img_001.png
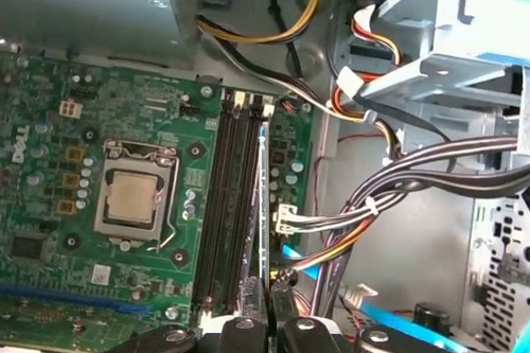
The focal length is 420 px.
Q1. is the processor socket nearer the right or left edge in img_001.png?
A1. left

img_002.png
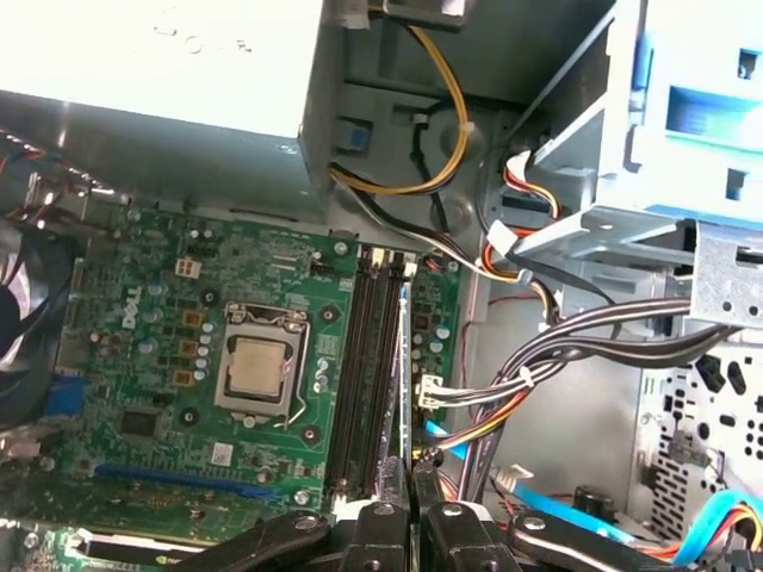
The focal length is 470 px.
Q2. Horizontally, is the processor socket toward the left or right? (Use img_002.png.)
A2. left

